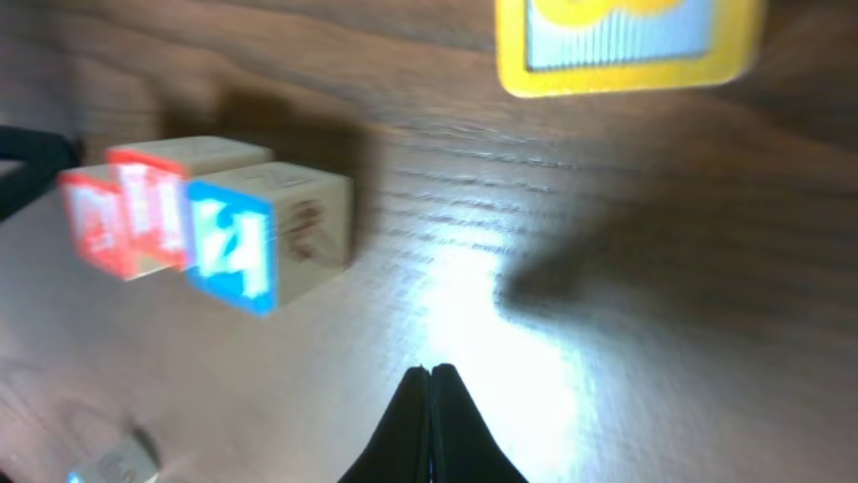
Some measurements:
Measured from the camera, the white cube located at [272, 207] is 95 millimeters away.
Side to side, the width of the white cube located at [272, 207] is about 39 millimeters.
